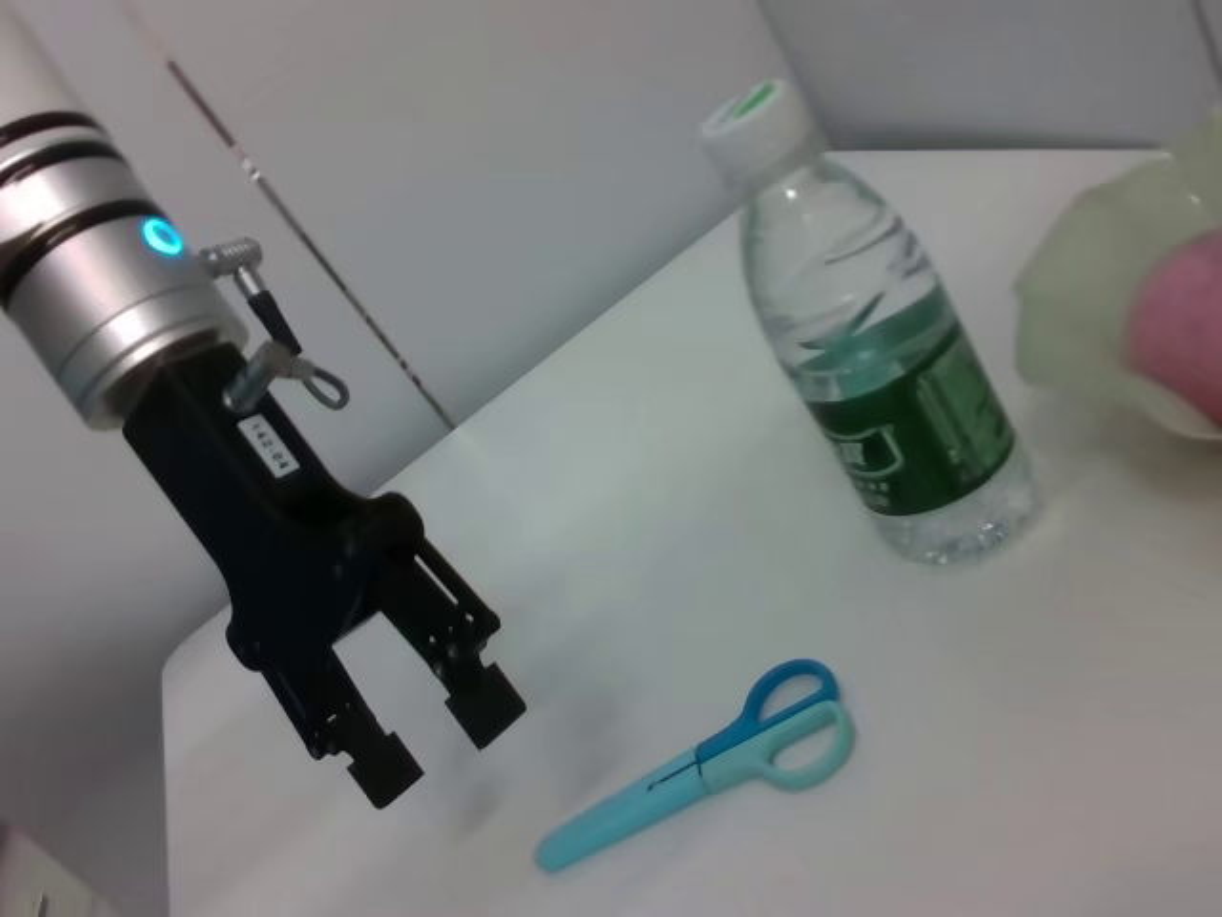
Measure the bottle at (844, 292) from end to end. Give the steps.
Real size ≈ 17.8 cm
Endpoints: (741, 97), (983, 552)
Size in pixels = sqrt((983 - 741)^2 + (552 - 97)^2) = 515 px
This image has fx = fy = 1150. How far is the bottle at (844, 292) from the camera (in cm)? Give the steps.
Depth = focal length * real size / size in pixels = 1150 * 17.8 / 515 = 39.7 cm
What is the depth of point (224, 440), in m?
0.352
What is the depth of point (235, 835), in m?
0.549
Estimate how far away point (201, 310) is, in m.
0.369
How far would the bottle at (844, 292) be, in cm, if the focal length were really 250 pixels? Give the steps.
Depth = focal length * real size / size in pixels = 250 * 17.8 / 515 = 8.6 cm
